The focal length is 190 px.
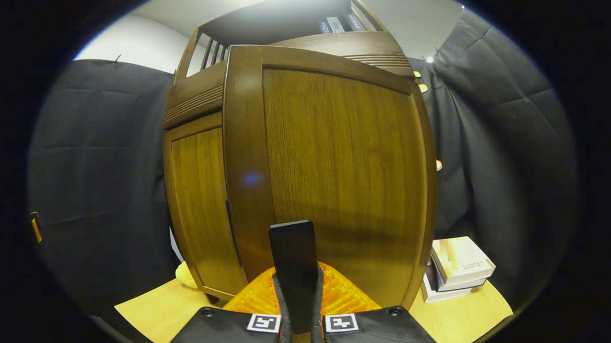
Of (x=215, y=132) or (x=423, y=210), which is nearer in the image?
(x=423, y=210)

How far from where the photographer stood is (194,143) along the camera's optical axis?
1.076 feet

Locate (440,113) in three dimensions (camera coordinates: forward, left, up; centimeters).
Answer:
(86.6, -82.6, 42.6)

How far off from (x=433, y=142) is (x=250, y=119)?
10.09 inches

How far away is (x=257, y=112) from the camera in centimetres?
15.7

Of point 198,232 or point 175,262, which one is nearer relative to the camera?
point 198,232

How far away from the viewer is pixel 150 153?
0.794 meters

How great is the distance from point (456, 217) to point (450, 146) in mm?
456

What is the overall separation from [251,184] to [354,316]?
0.446 ft

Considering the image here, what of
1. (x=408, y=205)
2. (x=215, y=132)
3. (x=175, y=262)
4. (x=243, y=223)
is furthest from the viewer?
(x=175, y=262)

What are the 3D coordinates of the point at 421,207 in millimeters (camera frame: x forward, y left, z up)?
(233, -174, -58)

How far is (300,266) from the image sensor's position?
0.113 metres

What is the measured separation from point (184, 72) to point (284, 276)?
0.618m

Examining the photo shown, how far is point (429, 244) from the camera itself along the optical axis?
23.9cm

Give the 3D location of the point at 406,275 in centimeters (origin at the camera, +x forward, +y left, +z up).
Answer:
(23.8, -17.9, -20.1)

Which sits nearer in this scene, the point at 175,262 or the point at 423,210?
the point at 423,210

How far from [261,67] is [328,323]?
8.92 inches

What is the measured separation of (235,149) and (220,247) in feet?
0.951

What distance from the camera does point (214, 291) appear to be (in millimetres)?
354

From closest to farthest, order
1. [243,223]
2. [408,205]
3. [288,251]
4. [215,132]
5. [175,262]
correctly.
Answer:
1. [288,251]
2. [243,223]
3. [408,205]
4. [215,132]
5. [175,262]

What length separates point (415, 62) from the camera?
973mm

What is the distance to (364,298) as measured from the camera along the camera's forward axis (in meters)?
0.077

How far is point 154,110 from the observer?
2.694 ft
